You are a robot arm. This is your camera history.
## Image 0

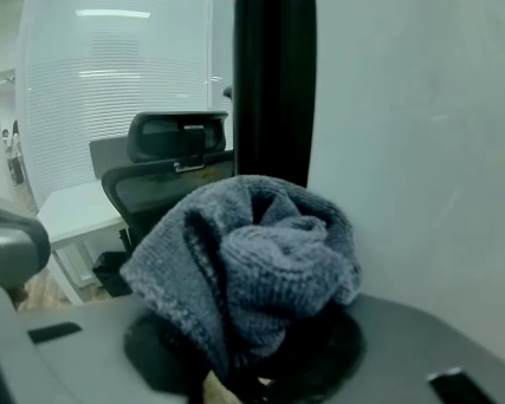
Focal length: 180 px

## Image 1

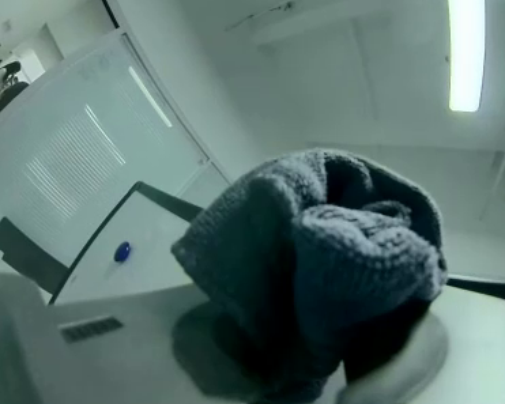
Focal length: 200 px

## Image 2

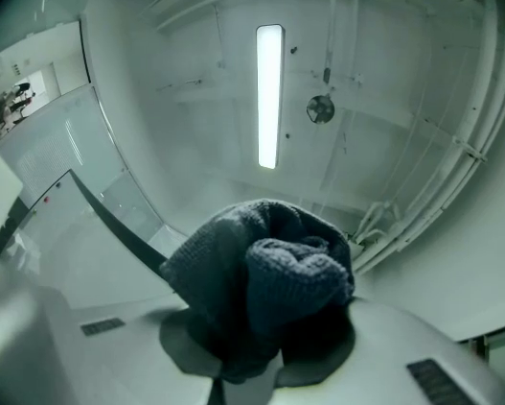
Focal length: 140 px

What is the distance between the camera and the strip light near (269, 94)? I'd say 0.950 meters.
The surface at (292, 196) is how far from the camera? Around 2.608 meters.
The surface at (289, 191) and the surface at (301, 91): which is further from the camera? My answer is the surface at (289, 191).
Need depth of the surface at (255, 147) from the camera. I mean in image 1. Roughly 2.287 meters from the viewpoint.
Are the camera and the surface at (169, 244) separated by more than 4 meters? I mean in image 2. No
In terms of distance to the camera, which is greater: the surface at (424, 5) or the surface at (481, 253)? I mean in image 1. The surface at (481, 253), I'd say.
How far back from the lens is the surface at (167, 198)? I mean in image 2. 2.596 meters.
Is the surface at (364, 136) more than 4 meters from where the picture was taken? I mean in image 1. No
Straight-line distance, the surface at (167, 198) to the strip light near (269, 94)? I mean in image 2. They're about 2.533 meters apart.
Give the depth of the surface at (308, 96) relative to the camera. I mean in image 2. Looks like 1.422 meters.
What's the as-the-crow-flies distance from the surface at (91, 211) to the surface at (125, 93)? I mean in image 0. Around 0.763 meters, point to point.
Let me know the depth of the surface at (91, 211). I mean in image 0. 0.649 meters from the camera.
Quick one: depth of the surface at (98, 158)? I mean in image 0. Approximately 0.896 meters.
